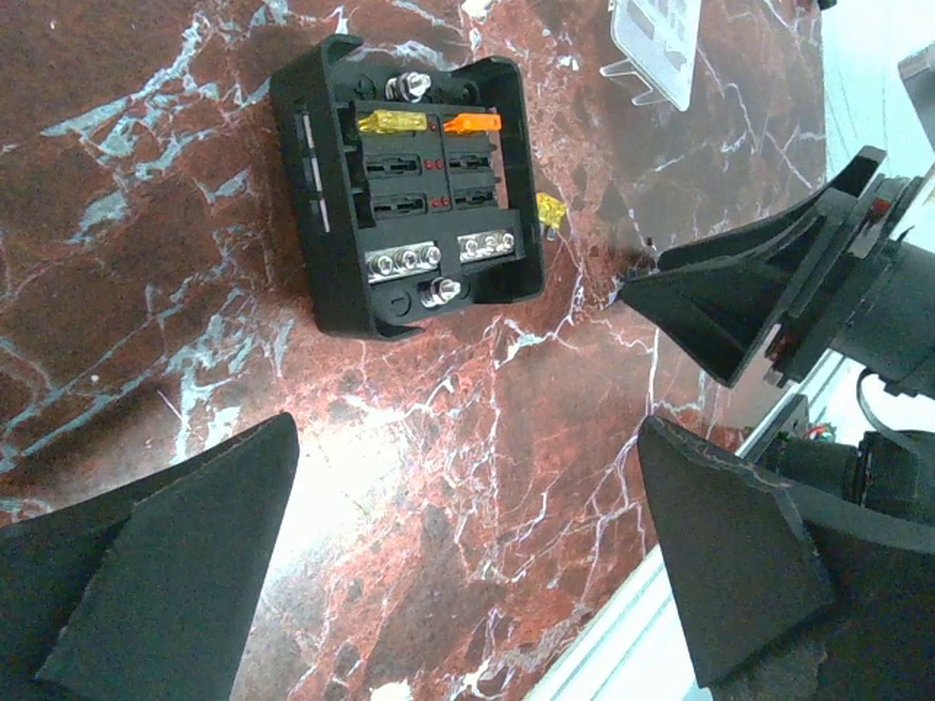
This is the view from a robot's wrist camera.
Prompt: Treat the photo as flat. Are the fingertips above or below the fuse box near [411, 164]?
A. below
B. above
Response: A.

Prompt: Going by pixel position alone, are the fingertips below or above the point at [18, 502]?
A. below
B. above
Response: B.

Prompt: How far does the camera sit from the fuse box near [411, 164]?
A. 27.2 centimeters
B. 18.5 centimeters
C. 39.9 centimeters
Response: B.

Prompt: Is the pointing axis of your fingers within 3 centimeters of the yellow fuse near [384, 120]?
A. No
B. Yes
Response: A.

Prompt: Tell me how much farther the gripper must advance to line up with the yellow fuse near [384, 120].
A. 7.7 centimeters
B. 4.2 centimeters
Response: A.

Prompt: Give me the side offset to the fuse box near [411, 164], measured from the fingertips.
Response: 1.3 centimeters left.

